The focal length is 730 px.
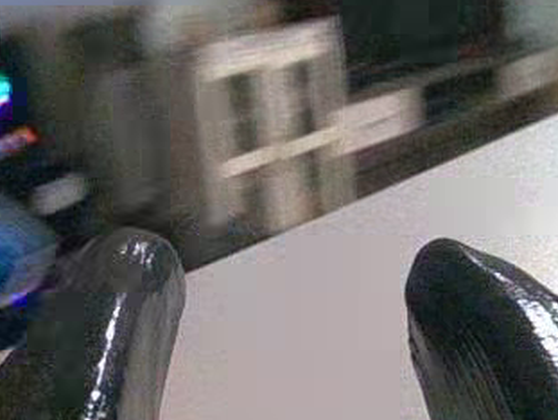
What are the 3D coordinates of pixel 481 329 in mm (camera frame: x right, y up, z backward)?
(21, -12, -78)

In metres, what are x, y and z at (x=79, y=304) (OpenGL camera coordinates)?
(-0.021, -0.010, -0.076)

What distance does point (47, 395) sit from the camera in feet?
0.204

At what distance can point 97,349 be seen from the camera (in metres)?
0.068

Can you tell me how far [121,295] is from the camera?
0.078 m

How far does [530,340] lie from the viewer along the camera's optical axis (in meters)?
0.072

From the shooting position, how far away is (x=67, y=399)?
0.203 feet

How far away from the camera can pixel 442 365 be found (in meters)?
0.086

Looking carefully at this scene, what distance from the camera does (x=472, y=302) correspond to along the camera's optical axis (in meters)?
0.082

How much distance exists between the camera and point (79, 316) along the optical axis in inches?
2.88

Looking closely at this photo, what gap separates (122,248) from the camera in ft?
0.283
